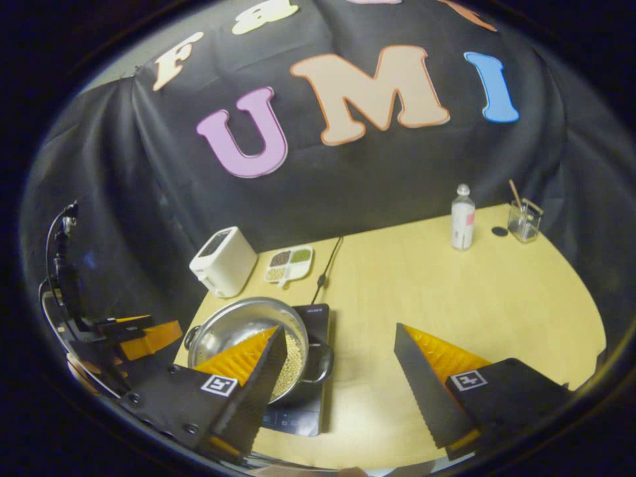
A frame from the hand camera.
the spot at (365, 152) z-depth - 522 millimetres
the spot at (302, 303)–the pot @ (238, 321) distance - 184 millimetres
